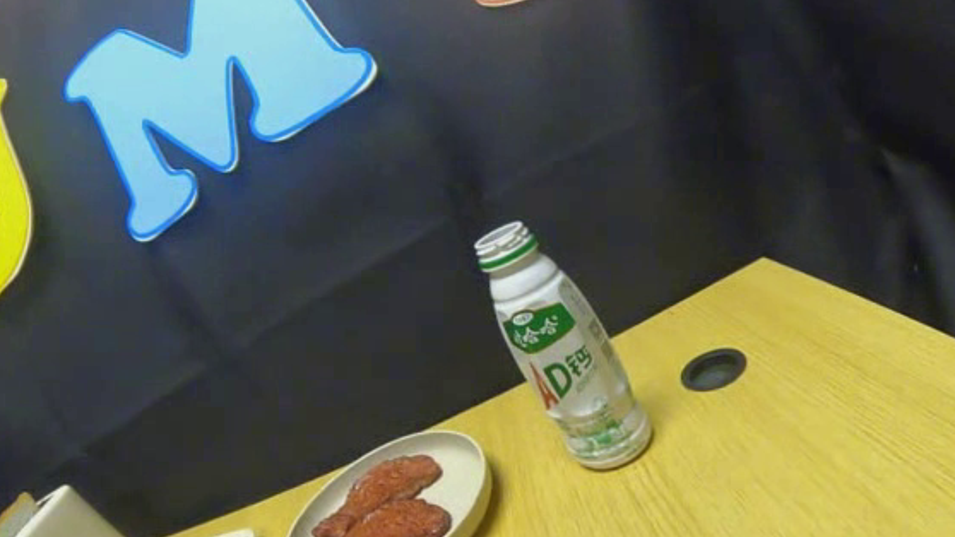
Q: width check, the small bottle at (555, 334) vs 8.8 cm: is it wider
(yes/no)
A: no
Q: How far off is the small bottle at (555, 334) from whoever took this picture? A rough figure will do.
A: I'd say 33 cm.
